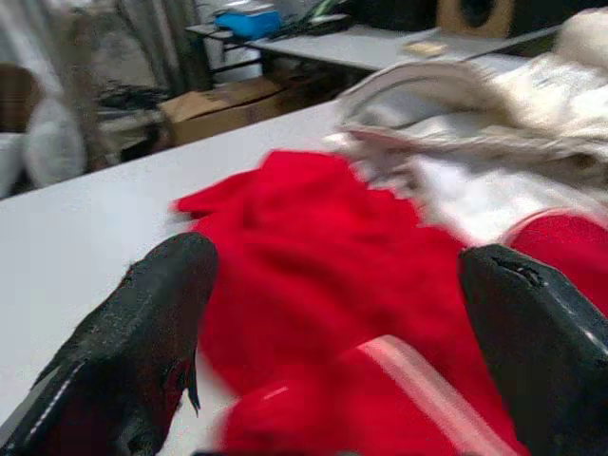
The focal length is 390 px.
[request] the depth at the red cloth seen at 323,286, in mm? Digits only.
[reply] 212
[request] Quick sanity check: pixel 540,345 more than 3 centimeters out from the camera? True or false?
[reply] True.
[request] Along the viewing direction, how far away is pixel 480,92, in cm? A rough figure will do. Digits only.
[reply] 34
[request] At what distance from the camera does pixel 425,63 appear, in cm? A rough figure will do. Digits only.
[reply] 36
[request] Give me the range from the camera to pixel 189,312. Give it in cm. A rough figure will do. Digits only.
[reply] 8
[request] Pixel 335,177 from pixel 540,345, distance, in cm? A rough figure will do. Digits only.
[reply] 25
